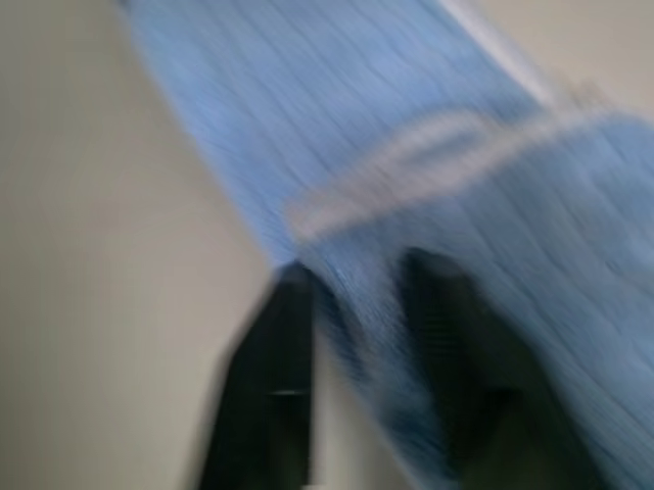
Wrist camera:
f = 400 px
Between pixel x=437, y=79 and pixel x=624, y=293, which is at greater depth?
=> Pixel x=437, y=79
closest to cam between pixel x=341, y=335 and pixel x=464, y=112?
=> Pixel x=341, y=335
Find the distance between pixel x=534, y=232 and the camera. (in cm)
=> Approximately 9.9 cm
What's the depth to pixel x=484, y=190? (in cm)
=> Approximately 10.5 cm
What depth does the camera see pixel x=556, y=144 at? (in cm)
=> Approximately 10.9 cm
